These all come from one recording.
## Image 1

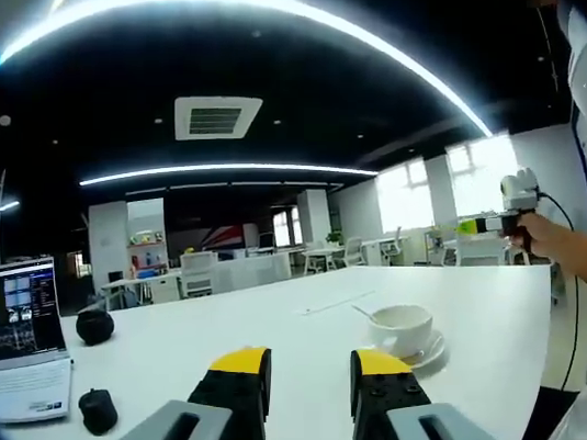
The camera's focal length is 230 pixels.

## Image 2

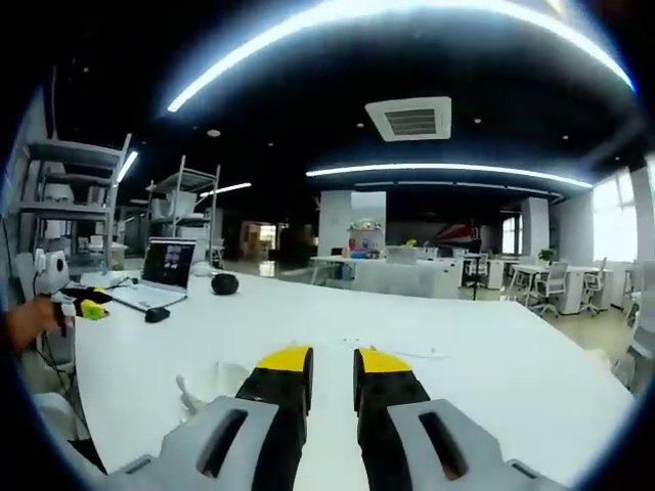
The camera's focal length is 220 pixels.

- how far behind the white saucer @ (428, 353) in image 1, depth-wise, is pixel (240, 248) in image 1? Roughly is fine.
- 529 cm.
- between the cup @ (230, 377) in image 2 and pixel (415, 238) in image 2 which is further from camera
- Pixel (415, 238) in image 2.
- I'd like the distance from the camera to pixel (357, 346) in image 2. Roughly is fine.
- 49 cm.
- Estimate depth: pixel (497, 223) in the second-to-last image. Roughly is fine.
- 28 cm.
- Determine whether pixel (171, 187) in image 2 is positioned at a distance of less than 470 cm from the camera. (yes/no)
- Yes.
